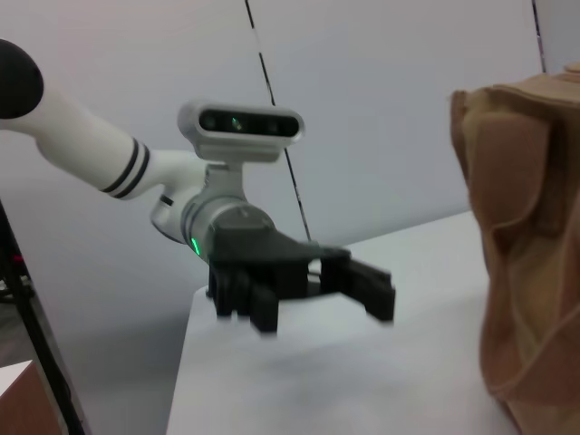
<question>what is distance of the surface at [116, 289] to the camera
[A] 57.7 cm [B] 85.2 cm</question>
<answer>[B] 85.2 cm</answer>
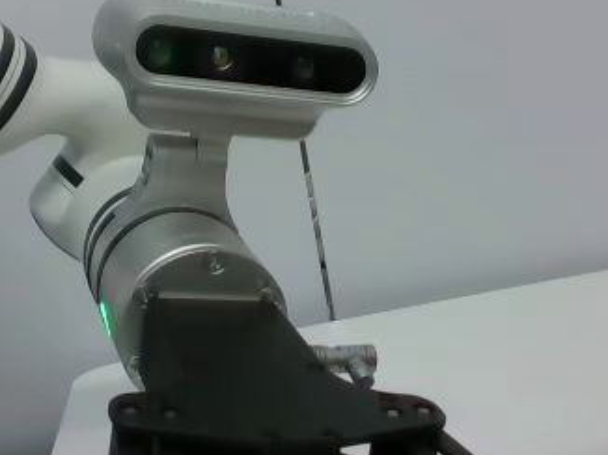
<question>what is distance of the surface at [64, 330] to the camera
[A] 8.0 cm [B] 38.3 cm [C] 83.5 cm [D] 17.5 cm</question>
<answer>[C] 83.5 cm</answer>
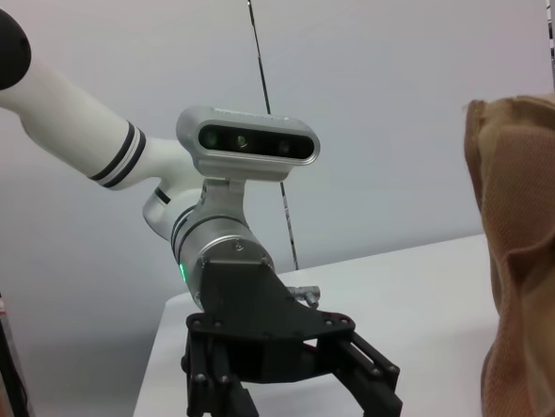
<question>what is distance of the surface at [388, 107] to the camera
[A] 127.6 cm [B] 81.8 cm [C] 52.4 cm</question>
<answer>[B] 81.8 cm</answer>
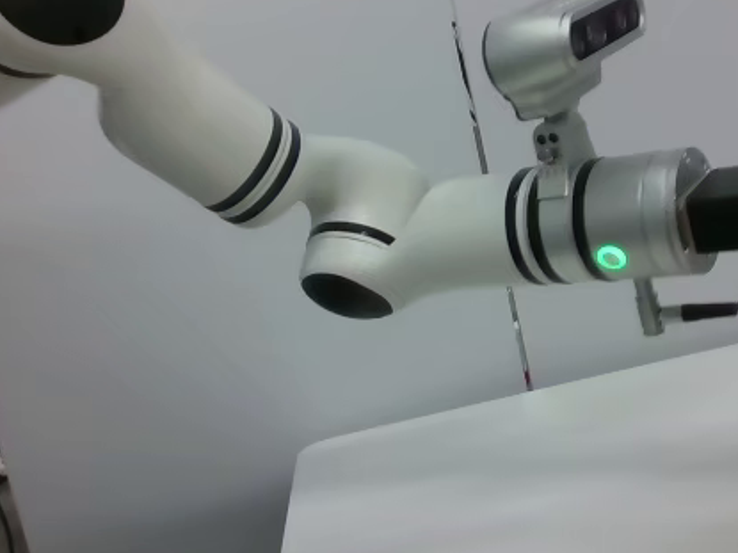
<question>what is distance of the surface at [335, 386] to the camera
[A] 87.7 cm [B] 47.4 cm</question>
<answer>[A] 87.7 cm</answer>
